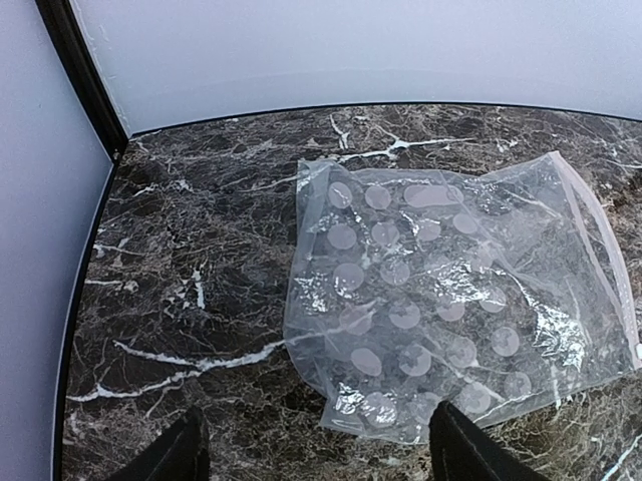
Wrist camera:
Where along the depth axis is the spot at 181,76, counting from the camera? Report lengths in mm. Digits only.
403
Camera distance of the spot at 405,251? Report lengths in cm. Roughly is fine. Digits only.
30
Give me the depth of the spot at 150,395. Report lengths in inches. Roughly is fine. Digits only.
9
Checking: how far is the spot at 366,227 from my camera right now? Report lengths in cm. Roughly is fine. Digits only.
32
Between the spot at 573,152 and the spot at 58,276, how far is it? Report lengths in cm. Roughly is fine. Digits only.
68
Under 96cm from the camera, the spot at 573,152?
Yes.
